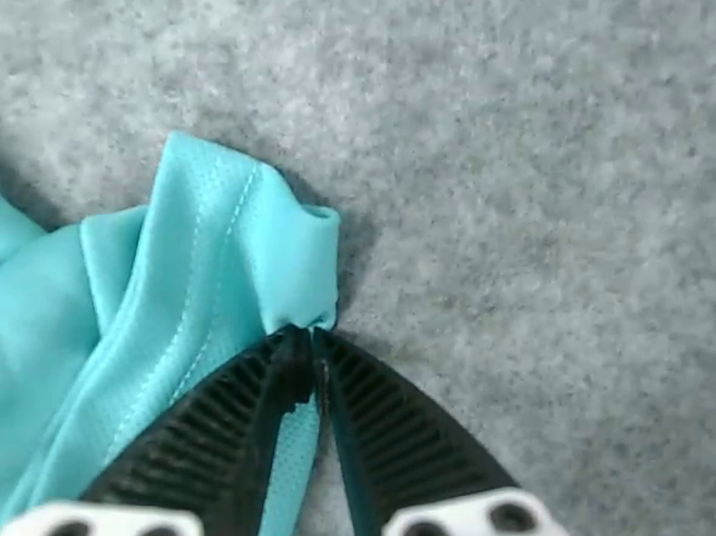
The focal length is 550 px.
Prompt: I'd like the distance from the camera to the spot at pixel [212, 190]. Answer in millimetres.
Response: 110 mm.

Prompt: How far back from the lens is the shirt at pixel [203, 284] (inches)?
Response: 4.6 in.

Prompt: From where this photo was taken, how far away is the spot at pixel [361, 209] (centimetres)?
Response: 11.3 cm.

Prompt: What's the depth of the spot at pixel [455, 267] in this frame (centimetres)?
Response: 11.5 cm.

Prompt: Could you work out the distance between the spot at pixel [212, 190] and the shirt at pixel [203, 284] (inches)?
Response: 0.8 in.

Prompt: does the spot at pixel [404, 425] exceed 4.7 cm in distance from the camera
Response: Yes.

